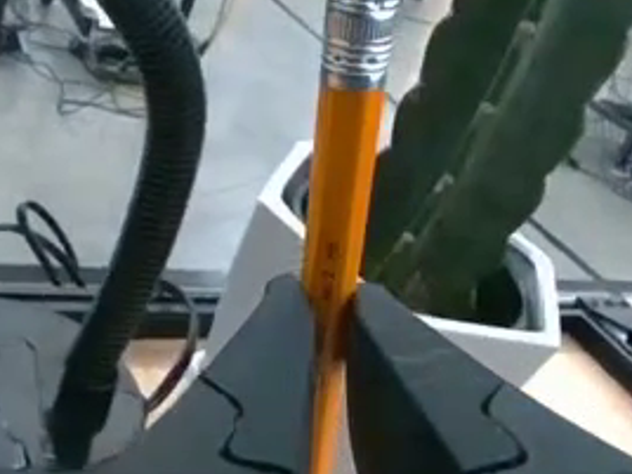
distance from camera to the orange pencil at (328, 154)?
3.6 in.

camera to point (352, 234) longer than camera to point (435, 411)? (Y/N)
Y.

Tell me the distance from the camera to point (376, 336).
3.4 in.

Camera distance of point (343, 234)?
3.8 in.

Please tell me the depth of point (260, 416) as seen from the camera.
2.7 in.

